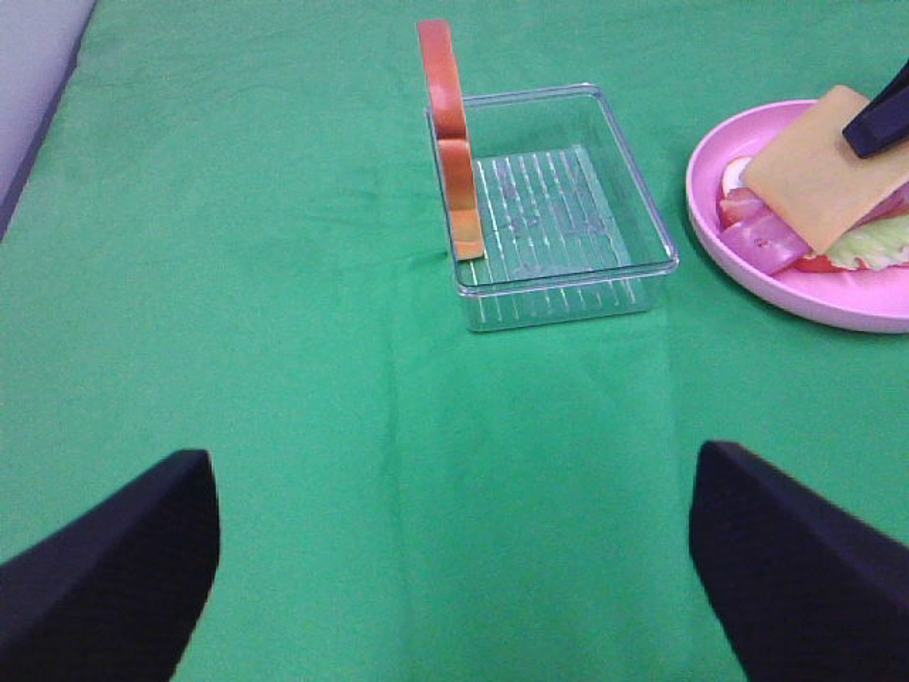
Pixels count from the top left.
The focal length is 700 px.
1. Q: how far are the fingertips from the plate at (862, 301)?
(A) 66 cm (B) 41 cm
(B) 41 cm
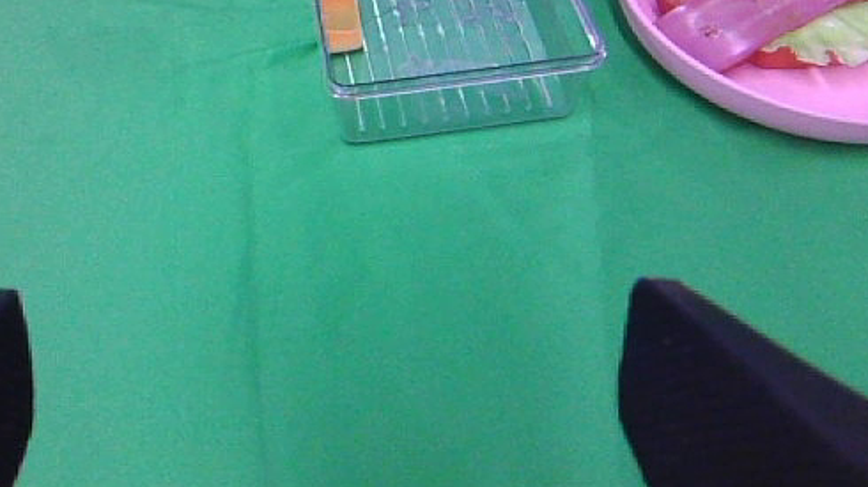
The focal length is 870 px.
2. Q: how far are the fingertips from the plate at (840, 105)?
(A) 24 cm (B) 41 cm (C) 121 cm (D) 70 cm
(B) 41 cm
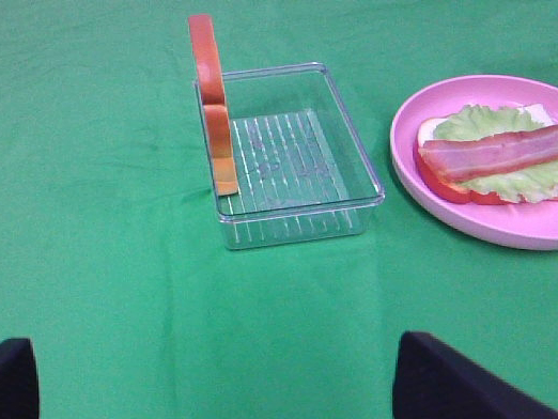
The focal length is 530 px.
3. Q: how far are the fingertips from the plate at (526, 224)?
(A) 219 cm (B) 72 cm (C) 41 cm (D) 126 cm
(C) 41 cm
